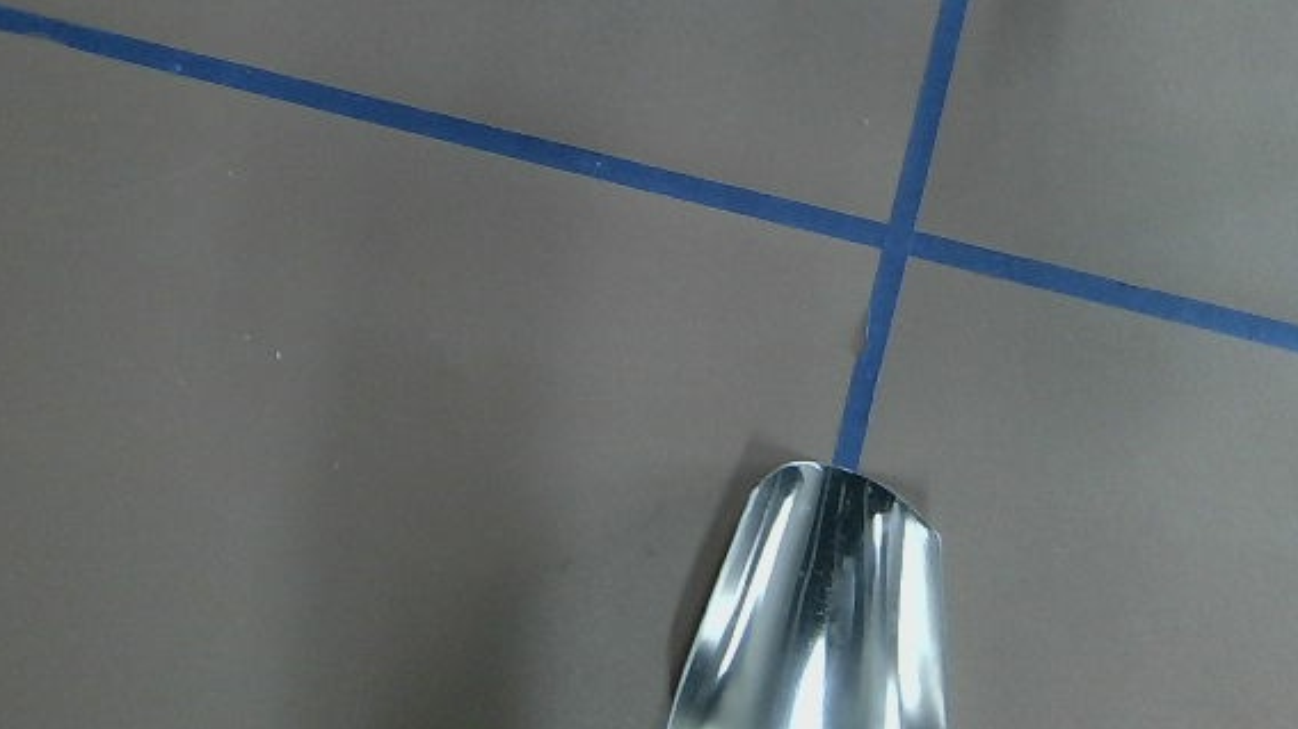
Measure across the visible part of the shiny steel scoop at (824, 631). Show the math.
True size ≈ 8.9 cm
Opposite edges: (698, 631), (942, 631)
Size in the image = 942 − 698 = 244 px
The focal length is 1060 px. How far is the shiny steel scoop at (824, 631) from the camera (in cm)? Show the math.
Depth = focal length × true size ÷ size in the image = 1060 × 8.9 ÷ 244 = 38.7 cm
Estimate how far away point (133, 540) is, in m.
0.40
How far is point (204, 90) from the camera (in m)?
0.41
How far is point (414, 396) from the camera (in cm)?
40.6
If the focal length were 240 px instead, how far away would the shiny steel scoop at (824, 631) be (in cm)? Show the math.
Depth = focal length × true size ÷ size in the image = 240 × 8.9 ÷ 244 = 8.8 cm
